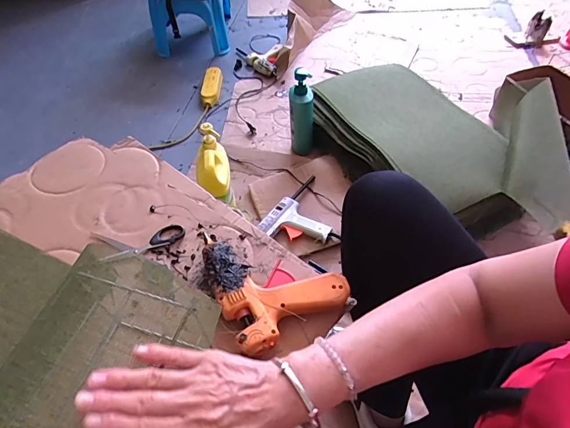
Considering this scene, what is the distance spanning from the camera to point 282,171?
3.558 ft

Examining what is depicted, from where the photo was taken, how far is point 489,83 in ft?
4.388

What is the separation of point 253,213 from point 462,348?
2.357ft

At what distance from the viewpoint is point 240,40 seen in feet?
4.952

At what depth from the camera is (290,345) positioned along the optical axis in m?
0.481

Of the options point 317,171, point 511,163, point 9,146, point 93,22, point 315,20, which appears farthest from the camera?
point 93,22

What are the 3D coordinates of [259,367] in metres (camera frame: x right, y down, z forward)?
(-0.023, 0.134, 0.338)

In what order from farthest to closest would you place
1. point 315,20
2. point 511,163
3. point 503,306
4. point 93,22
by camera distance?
point 93,22 > point 315,20 > point 511,163 > point 503,306

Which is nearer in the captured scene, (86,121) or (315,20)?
(86,121)

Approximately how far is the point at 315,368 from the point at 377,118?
82.5cm

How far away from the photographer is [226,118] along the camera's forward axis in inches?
49.41

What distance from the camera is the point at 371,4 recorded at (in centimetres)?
170.5

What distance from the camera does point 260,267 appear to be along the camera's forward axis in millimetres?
550

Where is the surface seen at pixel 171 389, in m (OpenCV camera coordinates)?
(-0.091, 0.140, 0.309)

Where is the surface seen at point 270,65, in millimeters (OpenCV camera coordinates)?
(-50, -525, 1366)

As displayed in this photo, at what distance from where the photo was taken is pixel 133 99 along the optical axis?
1327 mm

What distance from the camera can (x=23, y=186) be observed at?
0.636 meters

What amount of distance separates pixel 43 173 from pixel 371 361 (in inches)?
24.06

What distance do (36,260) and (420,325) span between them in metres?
0.521

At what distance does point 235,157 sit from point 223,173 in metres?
0.253

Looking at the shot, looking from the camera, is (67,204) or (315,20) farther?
(315,20)

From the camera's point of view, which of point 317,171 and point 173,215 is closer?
point 173,215

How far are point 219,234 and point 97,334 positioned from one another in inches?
10.83
